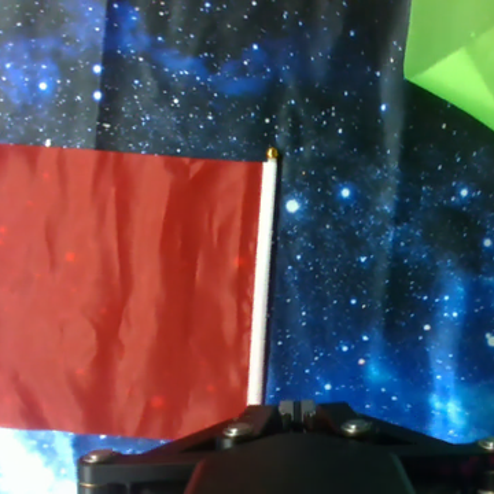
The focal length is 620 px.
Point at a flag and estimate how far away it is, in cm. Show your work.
Pixel: (67, 268)
Edge pixels: (56, 428), (72, 150)
Apparent span = sqrt((72 - 56)^2 + (428 - 150)^2) = 278 px
True span ≈ 19.6 cm
Depth = focal length * true span / apparent span = 620 * 19.6 / 278 = 43.7 cm
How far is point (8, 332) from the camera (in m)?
0.438
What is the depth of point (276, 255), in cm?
43.4
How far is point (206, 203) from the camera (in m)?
0.434
